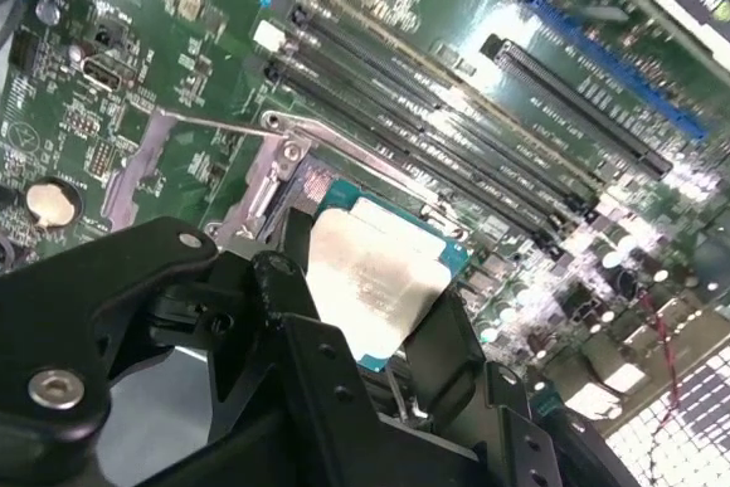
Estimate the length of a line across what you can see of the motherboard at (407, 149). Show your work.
Physical span ~ 30.5 cm
Edges: (10, 69), (722, 213)
Span in pixels = sqrt((722 - 10)**2 + (213 - 69)**2) = 726 px
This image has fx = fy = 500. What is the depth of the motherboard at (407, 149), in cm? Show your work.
Depth = focal length * physical span / span in pixels = 500 * 30.5 / 726 = 21.0 cm
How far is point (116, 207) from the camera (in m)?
0.160
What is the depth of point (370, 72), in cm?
18.8
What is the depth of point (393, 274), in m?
0.142
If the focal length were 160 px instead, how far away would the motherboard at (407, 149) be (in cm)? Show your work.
Depth = focal length * physical span / span in pixels = 160 * 30.5 / 726 = 6.7 cm
